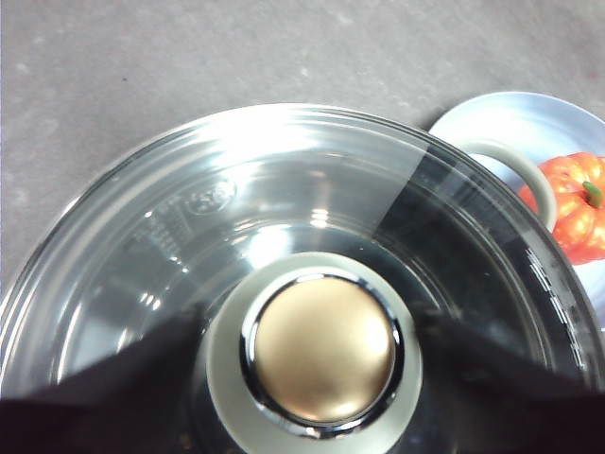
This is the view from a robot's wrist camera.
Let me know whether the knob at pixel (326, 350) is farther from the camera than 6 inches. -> no
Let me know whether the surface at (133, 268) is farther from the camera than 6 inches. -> yes
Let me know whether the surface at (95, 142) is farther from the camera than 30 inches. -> no
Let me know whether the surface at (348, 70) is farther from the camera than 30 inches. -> no
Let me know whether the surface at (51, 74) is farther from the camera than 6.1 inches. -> yes
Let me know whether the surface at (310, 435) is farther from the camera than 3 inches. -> yes
